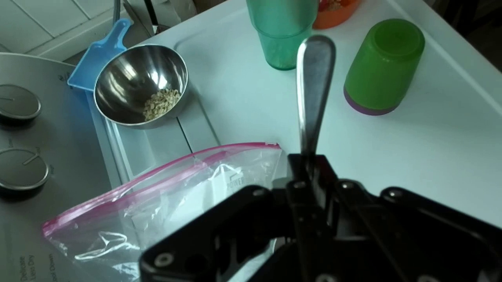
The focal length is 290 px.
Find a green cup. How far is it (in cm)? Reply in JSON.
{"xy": [384, 65], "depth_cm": 29.8}
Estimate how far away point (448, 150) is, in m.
0.34
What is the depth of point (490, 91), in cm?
36.1
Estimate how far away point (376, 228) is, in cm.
9.2
